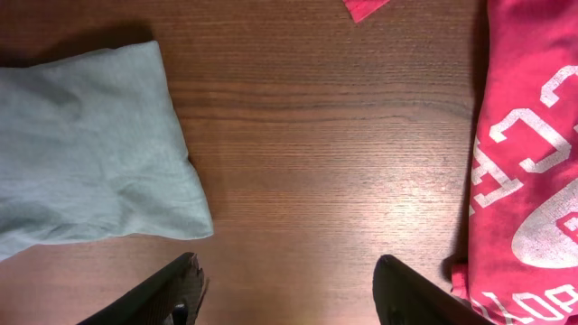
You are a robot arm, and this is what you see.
Which sits closer to the camera, point column 29, row 260 or point column 553, row 115, in this frame?
=> point column 553, row 115
Tell me by how much point column 548, row 274 is farther from the camera than point column 522, row 33. Give it in mm. Roughly is fine.
=> by 48 mm
Which is closest to the camera between point column 442, row 43 and point column 67, row 283?
=> Closer: point column 442, row 43
What's the camera's distance to point column 390, row 268 in mm? Roughly is fine.
=> 84 mm from the camera.
Tell me how far it is between point column 553, row 115 and point column 522, row 33. Give it in mm. Roughly is fine.
=> The distance is about 59 mm.
